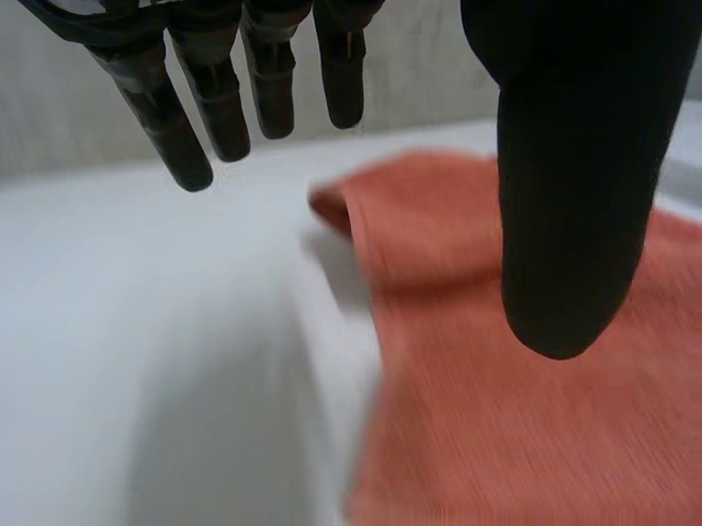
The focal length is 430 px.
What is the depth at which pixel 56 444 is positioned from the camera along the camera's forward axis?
0.239 meters

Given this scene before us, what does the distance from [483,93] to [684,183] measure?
348 mm

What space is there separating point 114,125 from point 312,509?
1.952 feet

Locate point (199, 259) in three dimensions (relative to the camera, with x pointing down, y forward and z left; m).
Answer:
(-0.007, 0.392, 0.139)

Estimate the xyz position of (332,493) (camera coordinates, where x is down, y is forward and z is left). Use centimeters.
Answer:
(12.0, 22.7, 1.0)

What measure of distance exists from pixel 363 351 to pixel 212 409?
10.6cm

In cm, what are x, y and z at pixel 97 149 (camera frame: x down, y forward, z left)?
(-16.9, 61.4, 36.7)

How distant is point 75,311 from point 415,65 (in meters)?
0.582

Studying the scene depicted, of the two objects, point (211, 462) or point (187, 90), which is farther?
point (187, 90)

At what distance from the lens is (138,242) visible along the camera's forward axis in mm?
425

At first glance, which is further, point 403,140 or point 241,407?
point 403,140

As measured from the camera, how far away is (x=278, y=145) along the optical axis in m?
0.675

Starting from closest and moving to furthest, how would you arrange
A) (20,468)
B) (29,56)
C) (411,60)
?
(20,468), (29,56), (411,60)

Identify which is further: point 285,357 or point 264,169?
point 264,169

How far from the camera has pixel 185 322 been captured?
0.317 meters

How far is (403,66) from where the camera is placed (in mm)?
669

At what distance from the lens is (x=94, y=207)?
50.6cm

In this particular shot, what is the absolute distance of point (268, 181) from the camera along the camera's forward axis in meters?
0.552

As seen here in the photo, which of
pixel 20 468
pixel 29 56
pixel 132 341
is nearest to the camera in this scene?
pixel 20 468

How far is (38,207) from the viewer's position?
517 mm

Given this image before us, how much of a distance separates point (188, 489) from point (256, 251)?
0.714 feet

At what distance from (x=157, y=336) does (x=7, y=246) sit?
25.5 cm

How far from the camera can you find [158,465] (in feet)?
0.770
